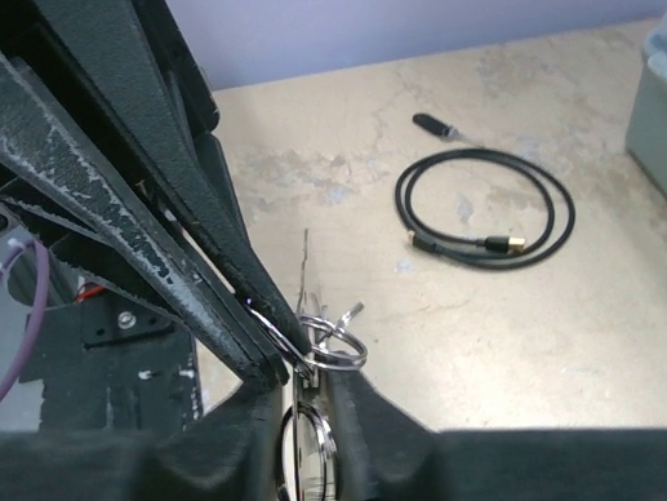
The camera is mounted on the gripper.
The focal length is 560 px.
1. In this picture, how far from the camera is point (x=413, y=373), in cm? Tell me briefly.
Looking through the camera, point (x=413, y=373) is about 40.9 centimetres away.
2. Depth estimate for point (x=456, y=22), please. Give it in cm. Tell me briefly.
The estimated depth of point (x=456, y=22) from the camera is 73.2 centimetres.
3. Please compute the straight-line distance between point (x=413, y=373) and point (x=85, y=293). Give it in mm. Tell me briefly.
Point (x=413, y=373) and point (x=85, y=293) are 271 millimetres apart.
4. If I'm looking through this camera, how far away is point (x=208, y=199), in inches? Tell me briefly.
The z-distance from the camera to point (x=208, y=199) is 4.1 inches.
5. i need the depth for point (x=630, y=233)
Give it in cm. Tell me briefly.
From the viewpoint of this photo, point (x=630, y=233) is 50.0 centimetres away.
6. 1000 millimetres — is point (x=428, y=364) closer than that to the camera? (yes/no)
Yes
